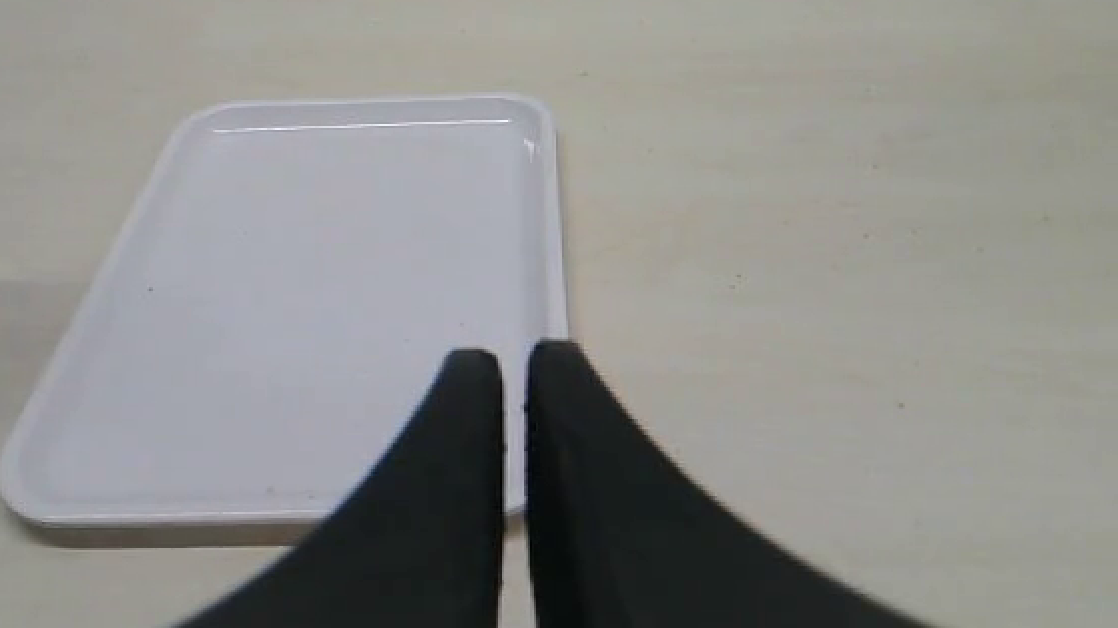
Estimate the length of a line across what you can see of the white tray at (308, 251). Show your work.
Physical span ~ 19.5 cm
Opposite edges: (74, 318), (564, 304)
Apparent span = sqrt((564 - 74)**2 + (318 - 304)**2) = 490 px
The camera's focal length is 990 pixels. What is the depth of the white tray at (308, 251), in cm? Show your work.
Depth = focal length * physical span / apparent span = 990 * 19.5 / 490 = 39.4 cm
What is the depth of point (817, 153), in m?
0.483
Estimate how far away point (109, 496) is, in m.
0.333
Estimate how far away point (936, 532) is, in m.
0.311
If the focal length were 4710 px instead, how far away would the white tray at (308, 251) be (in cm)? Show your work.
Depth = focal length * physical span / apparent span = 4710 * 19.5 / 490 = 187.4 cm
